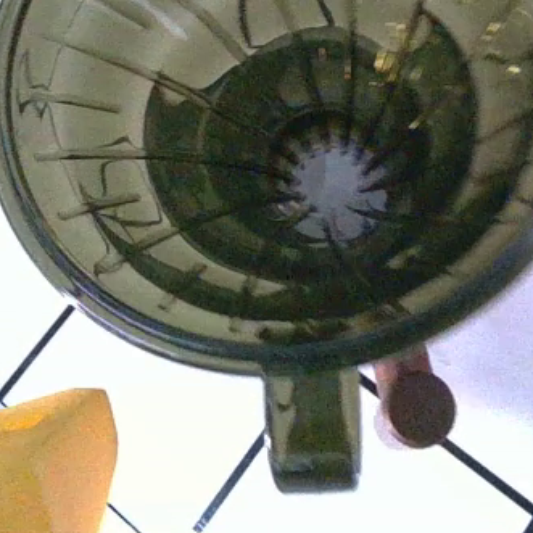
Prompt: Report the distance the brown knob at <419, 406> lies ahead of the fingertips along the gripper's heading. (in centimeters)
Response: 5.1 cm

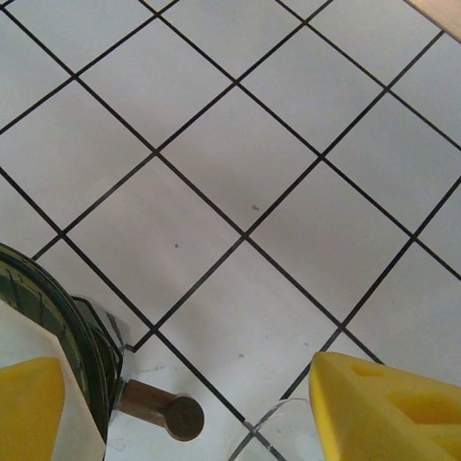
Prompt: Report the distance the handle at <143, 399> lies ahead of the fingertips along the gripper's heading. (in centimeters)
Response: 6.4 cm

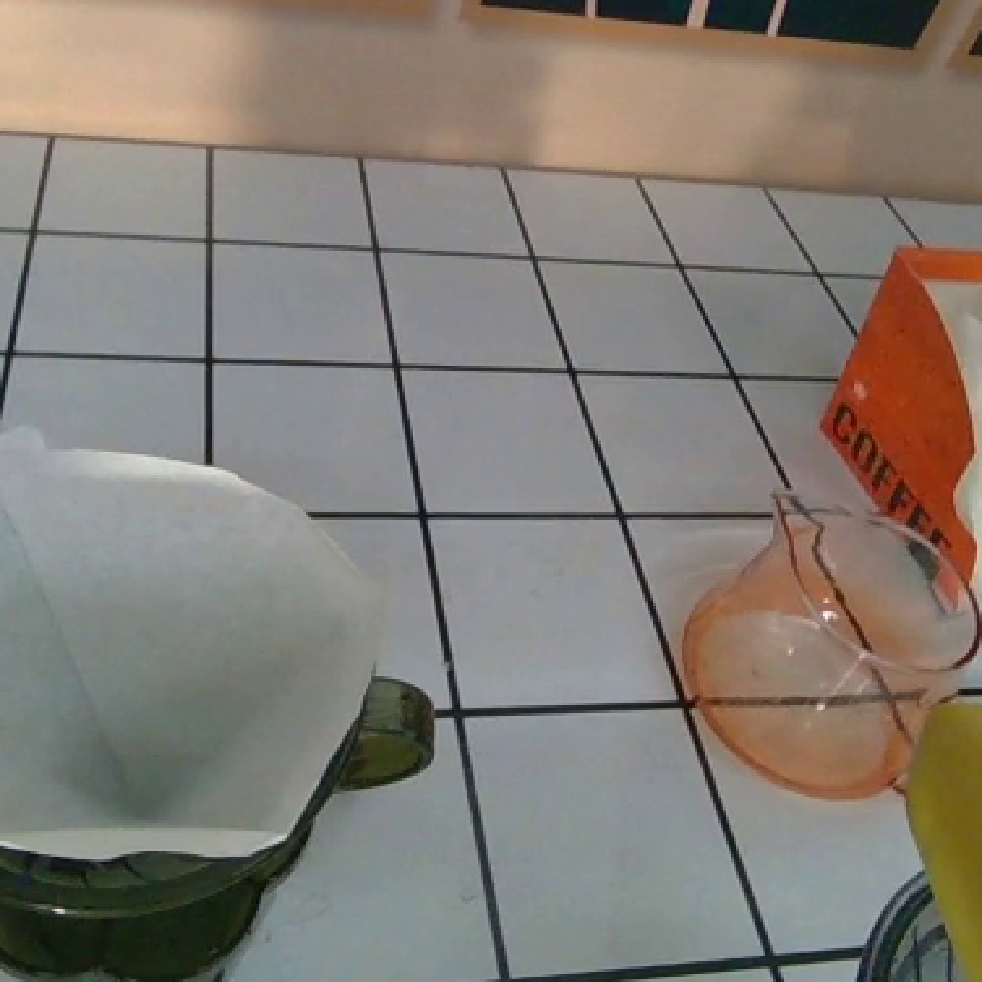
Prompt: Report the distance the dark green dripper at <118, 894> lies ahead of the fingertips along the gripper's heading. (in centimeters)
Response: 5.8 cm

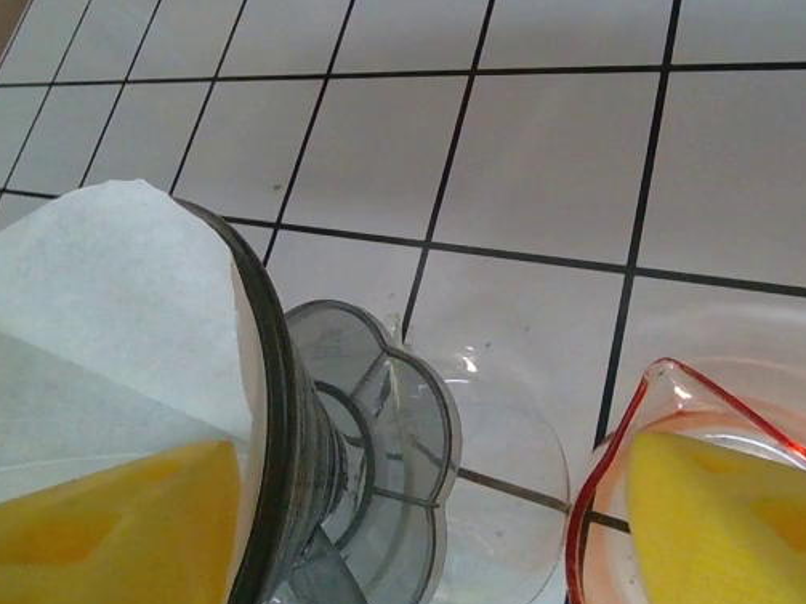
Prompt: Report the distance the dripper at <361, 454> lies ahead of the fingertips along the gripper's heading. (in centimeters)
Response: 5.7 cm

